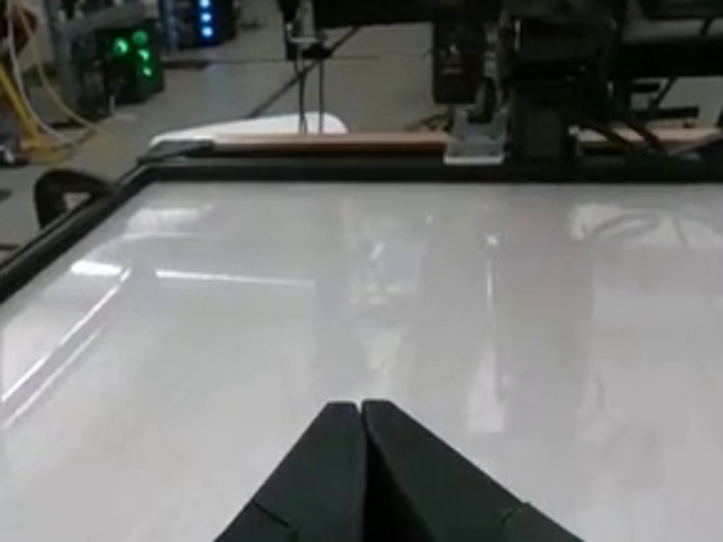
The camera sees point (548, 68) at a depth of sixty-seven centimetres.
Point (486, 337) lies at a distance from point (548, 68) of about thirty centimetres.
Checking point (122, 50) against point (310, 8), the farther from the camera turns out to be point (122, 50).
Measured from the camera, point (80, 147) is three hundred ninety-five centimetres away.
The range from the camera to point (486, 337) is forty-seven centimetres.
